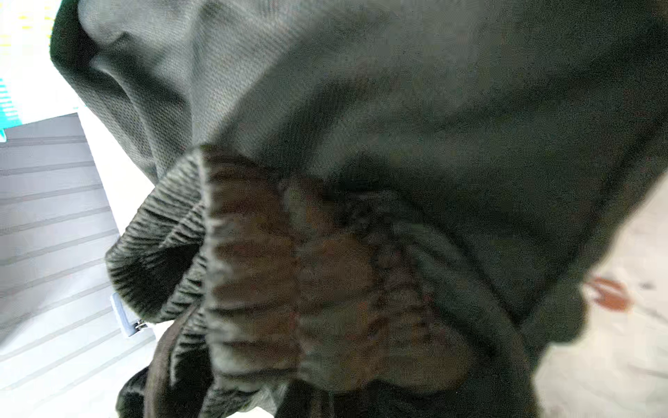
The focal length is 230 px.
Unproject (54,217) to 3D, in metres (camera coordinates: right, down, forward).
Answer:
(-0.579, 0.025, 0.500)

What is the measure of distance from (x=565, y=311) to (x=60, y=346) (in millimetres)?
782

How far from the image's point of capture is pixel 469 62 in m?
0.050

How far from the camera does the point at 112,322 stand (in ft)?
1.775

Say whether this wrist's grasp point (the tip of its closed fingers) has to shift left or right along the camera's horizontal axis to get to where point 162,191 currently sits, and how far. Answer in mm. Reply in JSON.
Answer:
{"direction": "left", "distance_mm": 48}

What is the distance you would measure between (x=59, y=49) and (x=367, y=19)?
0.175 metres

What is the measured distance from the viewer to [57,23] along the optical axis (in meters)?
0.129

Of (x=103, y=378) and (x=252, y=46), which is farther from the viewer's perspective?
(x=103, y=378)

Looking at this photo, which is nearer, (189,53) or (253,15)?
(253,15)

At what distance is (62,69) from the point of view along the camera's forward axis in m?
0.126

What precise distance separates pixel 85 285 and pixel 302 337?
0.711m

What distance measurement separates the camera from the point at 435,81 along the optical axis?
55 millimetres

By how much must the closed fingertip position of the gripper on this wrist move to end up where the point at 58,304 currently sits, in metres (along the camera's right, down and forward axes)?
(-0.557, 0.144, 0.393)

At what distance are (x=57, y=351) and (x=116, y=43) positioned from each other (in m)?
0.663

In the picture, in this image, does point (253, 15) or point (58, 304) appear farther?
point (58, 304)

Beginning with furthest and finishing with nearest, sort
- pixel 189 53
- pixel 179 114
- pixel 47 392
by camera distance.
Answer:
pixel 47 392, pixel 179 114, pixel 189 53

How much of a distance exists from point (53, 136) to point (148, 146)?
63.0cm

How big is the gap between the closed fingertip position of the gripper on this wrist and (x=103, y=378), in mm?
724

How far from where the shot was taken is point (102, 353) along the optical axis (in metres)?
0.525

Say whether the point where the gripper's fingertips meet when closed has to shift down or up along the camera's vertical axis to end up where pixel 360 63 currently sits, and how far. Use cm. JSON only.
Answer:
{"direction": "up", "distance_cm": 8.5}

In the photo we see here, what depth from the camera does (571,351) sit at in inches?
2.46

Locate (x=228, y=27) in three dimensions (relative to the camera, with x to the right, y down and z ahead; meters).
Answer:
(-0.033, -0.057, 0.080)

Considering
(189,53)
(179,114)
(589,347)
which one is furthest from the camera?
(179,114)

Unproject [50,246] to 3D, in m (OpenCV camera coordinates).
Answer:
(-0.576, 0.081, 0.491)

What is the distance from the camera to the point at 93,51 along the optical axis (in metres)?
0.139

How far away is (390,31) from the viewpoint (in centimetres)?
5.6
